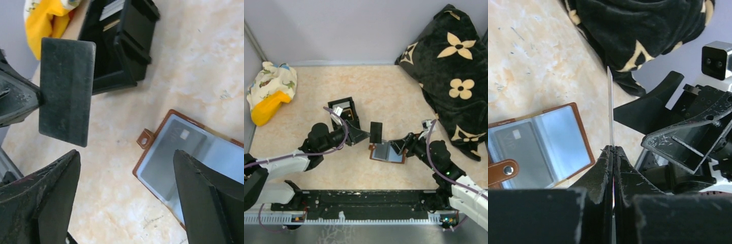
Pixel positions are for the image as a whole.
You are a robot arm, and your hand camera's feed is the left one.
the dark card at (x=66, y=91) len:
0.084 m
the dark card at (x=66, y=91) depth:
0.183 m
